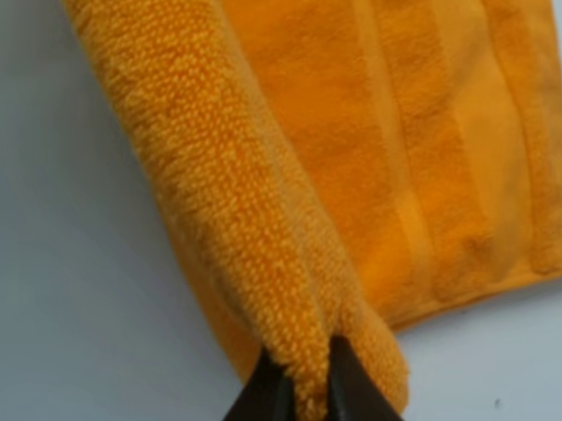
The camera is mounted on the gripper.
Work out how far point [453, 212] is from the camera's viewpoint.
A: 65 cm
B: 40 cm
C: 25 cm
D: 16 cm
C: 25 cm
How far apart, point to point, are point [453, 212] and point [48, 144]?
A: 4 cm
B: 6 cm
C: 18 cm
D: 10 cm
C: 18 cm
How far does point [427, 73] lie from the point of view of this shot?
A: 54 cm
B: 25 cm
B: 25 cm
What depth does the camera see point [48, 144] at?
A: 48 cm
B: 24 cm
B: 24 cm
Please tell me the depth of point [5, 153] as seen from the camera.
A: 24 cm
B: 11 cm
A: 24 cm
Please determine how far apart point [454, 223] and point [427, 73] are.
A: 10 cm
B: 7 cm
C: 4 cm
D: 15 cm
B: 7 cm
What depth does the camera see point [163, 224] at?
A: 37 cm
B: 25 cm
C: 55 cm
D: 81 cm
B: 25 cm
